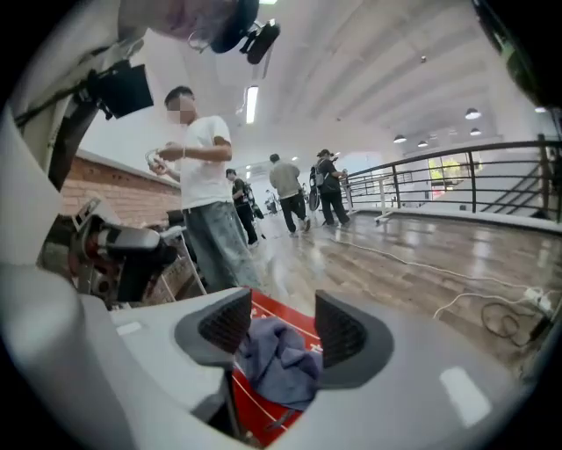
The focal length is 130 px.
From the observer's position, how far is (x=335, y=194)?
2433 millimetres

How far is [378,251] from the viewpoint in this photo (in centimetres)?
123.1

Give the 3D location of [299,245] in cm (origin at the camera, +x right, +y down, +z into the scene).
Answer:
(29.9, 35.3, 210.9)

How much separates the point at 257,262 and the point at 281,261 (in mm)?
400

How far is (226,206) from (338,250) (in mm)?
1400

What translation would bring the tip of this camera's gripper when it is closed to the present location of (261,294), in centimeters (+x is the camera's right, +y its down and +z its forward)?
(-4.3, 12.5, 20.0)

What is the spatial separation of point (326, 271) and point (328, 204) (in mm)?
1712

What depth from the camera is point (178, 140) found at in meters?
2.011

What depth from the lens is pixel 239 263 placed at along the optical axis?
0.781m

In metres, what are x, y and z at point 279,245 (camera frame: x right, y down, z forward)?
(-0.031, 0.396, 2.375)

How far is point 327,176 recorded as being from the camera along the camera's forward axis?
7.921 feet

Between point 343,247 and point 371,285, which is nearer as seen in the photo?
point 371,285

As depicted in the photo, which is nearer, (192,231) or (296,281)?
(192,231)

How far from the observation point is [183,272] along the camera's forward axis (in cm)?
157.1

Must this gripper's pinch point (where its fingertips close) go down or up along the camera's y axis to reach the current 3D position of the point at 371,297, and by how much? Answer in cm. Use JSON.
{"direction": "down", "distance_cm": 45.2}

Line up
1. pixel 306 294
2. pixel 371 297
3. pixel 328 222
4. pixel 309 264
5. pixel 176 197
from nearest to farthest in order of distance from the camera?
pixel 371 297 → pixel 306 294 → pixel 309 264 → pixel 176 197 → pixel 328 222

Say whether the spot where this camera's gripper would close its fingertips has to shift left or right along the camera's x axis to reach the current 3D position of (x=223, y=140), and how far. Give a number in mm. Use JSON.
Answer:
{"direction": "left", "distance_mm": 326}

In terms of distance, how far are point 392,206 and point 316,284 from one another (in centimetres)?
246.4

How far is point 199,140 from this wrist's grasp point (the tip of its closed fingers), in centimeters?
90.5

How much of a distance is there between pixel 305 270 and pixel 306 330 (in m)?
1.250

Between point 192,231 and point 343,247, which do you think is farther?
point 343,247

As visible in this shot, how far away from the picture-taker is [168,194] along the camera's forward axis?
1635 mm

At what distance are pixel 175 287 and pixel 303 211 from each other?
257.5cm

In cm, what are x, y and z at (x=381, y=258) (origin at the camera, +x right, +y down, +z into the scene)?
(98.2, 34.4, 109.6)

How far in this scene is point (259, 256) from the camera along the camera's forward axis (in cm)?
213.6

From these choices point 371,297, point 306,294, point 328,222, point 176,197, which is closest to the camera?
point 371,297

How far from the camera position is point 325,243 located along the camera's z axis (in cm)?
191.8
